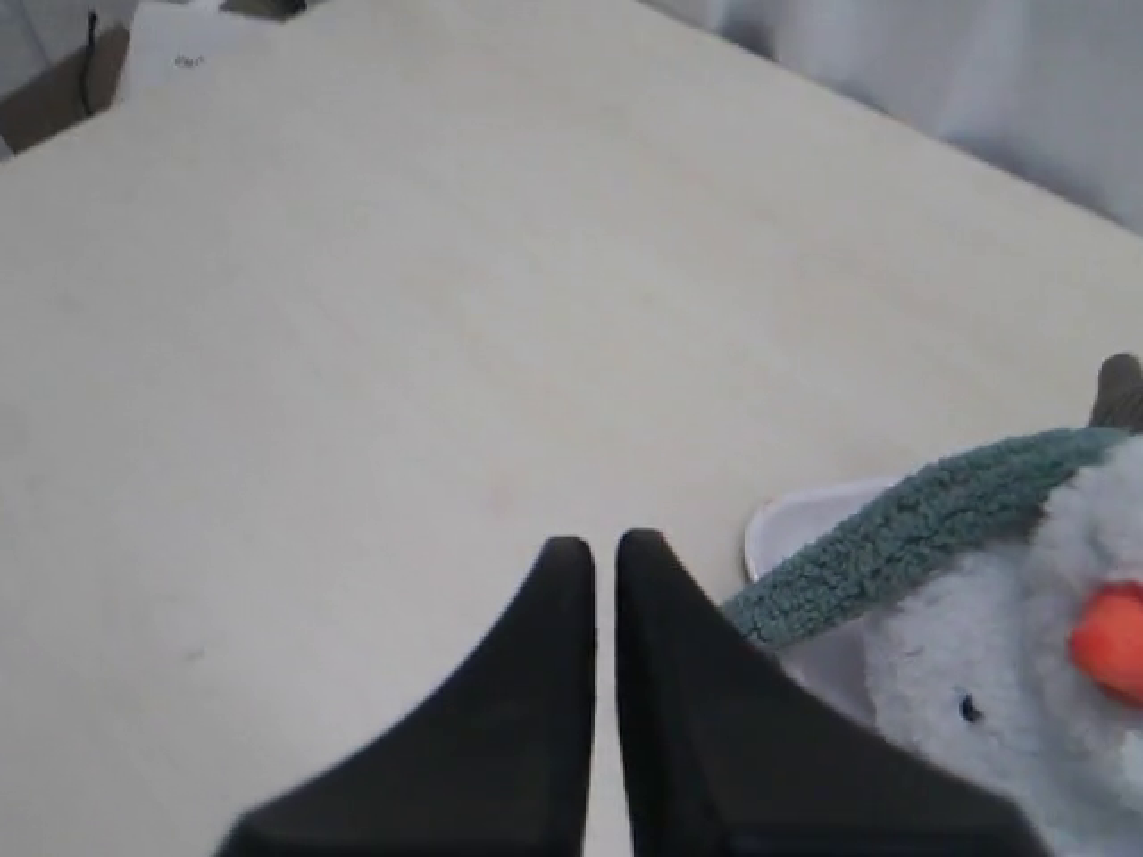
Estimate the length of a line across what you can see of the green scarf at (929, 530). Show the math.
Actual size ≈ 3.2 cm
Opposite edges: (903, 479), (947, 565)
Size in the image = √((947 − 903)² + (565 − 479)²) = 97 px
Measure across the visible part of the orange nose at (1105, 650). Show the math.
Actual size ≈ 2.6 cm
Opposite edges: (1105, 586), (1105, 691)
Size in the image = 691 − 586 = 105 px
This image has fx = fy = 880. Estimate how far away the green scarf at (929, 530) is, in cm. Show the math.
Depth = focal length × actual size / size in the image = 880 × 3.2 / 97 = 29.0 cm
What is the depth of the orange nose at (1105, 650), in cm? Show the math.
Depth = focal length × actual size / size in the image = 880 × 2.6 / 105 = 21.8 cm
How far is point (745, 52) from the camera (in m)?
0.65
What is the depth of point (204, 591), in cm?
38.9
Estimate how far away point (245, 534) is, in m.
0.41
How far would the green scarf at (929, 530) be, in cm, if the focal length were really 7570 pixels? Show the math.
Depth = focal length × actual size / size in the image = 7570 × 3.2 / 97 = 249.7 cm
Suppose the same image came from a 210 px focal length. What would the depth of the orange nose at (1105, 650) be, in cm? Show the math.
Depth = focal length × actual size / size in the image = 210 × 2.6 / 105 = 5.2 cm
